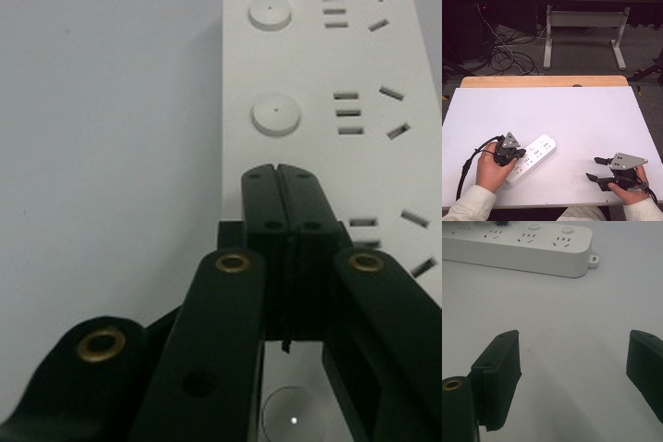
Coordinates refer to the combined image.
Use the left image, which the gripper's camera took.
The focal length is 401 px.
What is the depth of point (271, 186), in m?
0.097
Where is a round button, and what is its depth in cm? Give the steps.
Position in the image: (277, 115)
Edges: (251, 115), (299, 115)
Apparent size = 299 - 251 = 48 px
Physical size ≈ 1.5 cm
Depth = focal length * physical size / apparent size = 401 * 1.5 / 48 = 12.5 cm
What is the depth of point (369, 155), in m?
0.120
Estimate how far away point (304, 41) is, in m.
0.136
